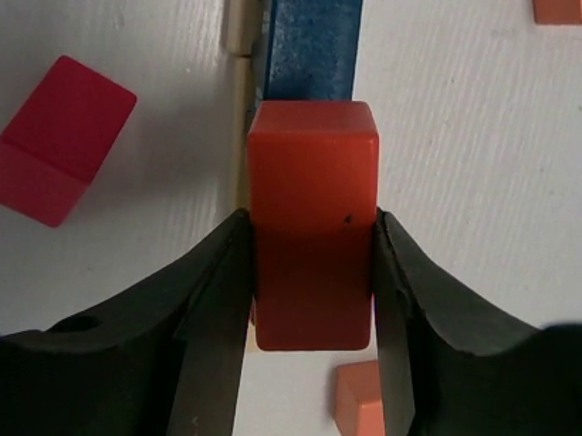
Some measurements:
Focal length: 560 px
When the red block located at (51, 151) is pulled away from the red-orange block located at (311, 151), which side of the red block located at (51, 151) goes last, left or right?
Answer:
right
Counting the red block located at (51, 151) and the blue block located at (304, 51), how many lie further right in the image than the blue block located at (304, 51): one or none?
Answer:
none
